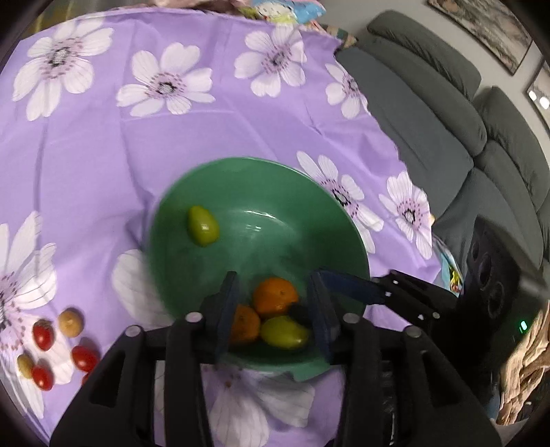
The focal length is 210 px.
Question: depth from camera for the spot at x=433, y=118
Answer: 53.3 cm

Question: what depth is the spot at x=297, y=402 at
Answer: 13.6 cm

Question: Which of the spot at x=168, y=150 and the spot at x=297, y=88 is the camera farther from?
Answer: the spot at x=297, y=88

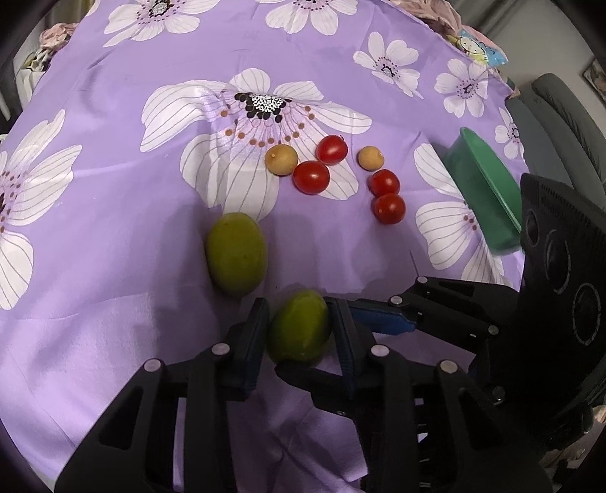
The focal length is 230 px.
Question: depth from camera for the spot at x=332, y=178
Answer: 20.4 cm

Question: what depth is the spot at x=125, y=368 at
Answer: 7.5 cm

Question: Which of the spot at x=372, y=423 and the spot at x=445, y=145 is the camera farther from?
Answer: the spot at x=445, y=145

